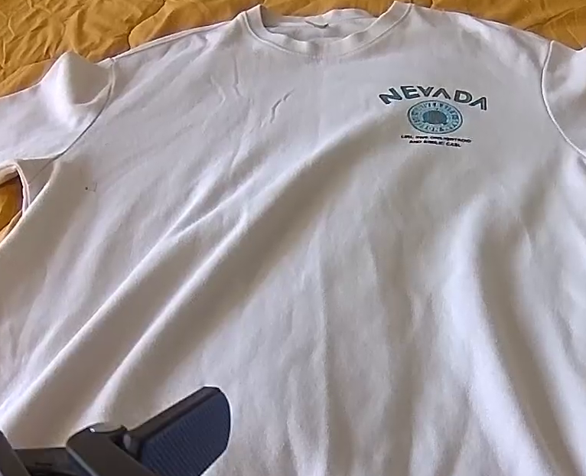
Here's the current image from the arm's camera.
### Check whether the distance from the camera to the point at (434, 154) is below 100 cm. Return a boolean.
True

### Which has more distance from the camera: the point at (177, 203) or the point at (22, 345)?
The point at (177, 203).

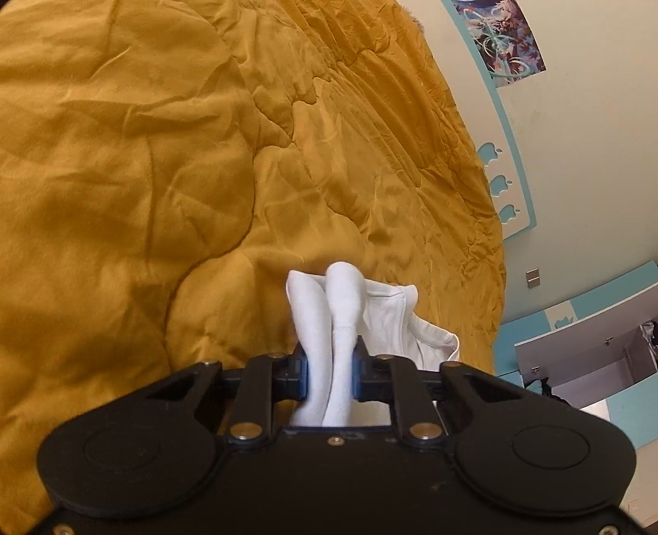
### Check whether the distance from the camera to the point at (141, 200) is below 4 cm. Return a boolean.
False

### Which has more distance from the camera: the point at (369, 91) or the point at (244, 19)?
The point at (369, 91).

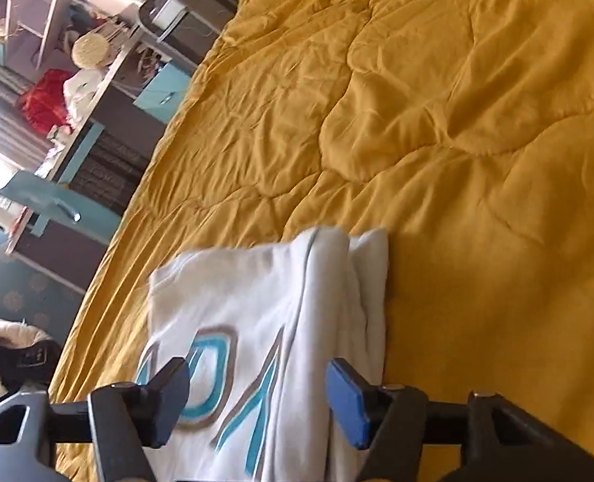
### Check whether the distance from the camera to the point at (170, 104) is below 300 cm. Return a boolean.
True

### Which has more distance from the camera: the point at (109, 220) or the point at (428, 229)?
The point at (109, 220).

